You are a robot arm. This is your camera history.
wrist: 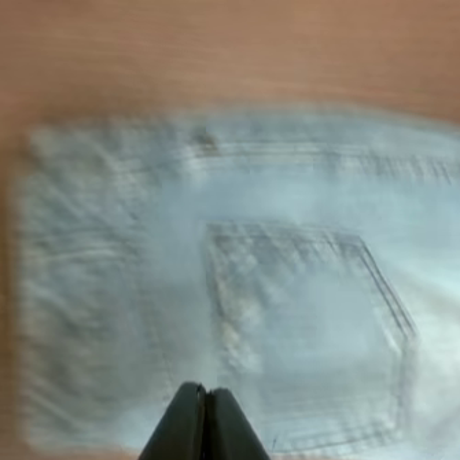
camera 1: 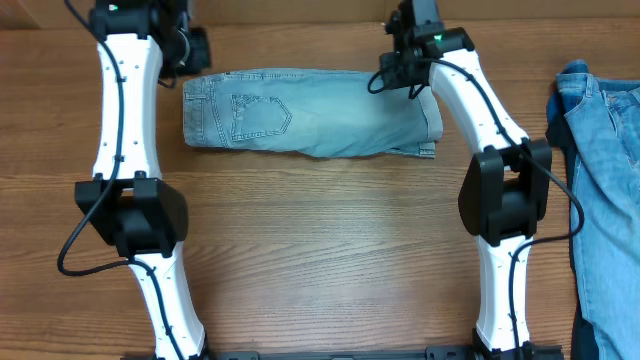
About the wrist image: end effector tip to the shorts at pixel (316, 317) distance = 21.4 cm
